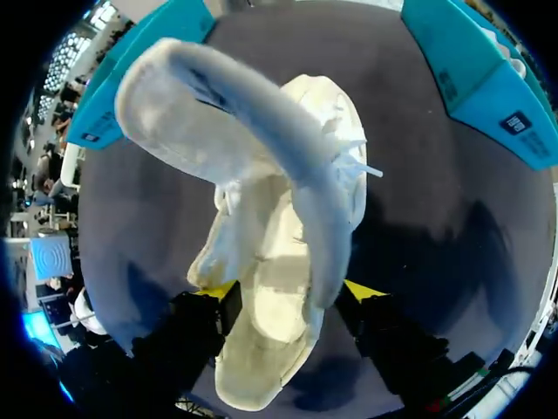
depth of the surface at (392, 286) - 16.7 centimetres
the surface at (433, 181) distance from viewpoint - 15.9 centimetres
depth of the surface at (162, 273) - 21.7 centimetres
